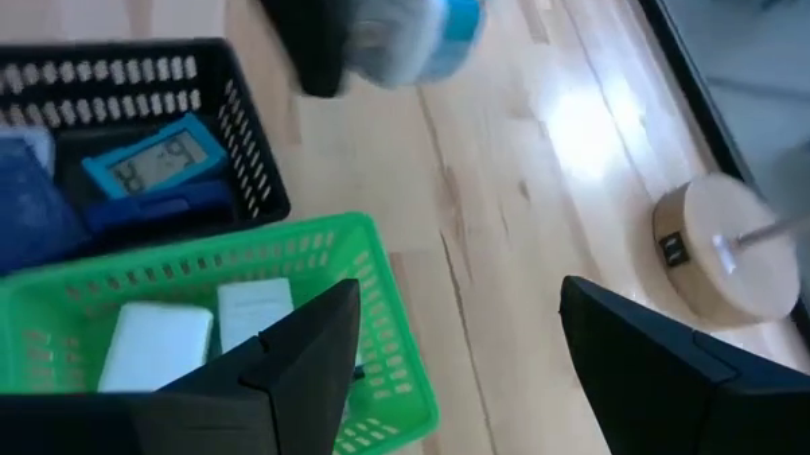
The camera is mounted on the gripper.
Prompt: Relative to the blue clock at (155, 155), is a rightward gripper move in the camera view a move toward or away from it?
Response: away from

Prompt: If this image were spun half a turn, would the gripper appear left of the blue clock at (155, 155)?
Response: yes

